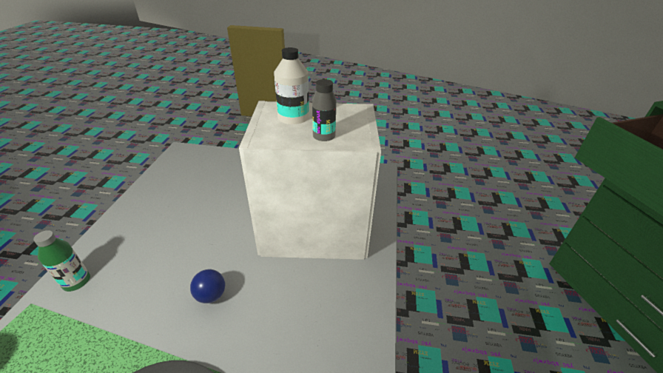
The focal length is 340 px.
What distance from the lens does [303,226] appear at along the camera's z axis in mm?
732

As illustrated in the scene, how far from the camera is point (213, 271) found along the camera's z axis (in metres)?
0.69

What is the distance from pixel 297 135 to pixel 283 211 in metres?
0.16

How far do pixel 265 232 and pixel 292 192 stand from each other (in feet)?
0.43

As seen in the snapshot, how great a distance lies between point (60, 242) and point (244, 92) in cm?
214.1

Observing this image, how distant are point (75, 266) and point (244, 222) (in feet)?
1.17

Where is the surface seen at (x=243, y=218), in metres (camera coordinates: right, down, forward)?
(-0.227, 0.083, 0.893)

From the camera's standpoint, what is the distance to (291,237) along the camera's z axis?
75.5 cm

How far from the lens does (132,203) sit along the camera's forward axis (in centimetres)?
93.1

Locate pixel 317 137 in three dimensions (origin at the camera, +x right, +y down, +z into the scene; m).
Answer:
(-0.027, -0.091, 0.637)

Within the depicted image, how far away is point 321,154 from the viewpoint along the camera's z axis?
2.020ft

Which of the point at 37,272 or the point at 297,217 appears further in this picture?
the point at 37,272

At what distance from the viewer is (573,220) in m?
1.90

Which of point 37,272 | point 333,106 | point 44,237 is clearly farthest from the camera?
point 37,272

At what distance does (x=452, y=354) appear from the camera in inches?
51.63

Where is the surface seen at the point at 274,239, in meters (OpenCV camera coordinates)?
(-0.125, 0.117, 0.759)

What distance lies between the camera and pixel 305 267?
2.543 feet

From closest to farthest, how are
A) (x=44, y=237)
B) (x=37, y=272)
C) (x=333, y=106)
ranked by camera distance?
(x=333, y=106), (x=44, y=237), (x=37, y=272)

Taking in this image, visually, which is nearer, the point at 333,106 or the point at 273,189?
the point at 333,106

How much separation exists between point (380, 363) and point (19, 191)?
236.9 centimetres

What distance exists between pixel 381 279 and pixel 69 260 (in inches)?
25.01

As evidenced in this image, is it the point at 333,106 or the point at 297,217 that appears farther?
the point at 297,217

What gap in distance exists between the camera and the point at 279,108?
26.66 inches
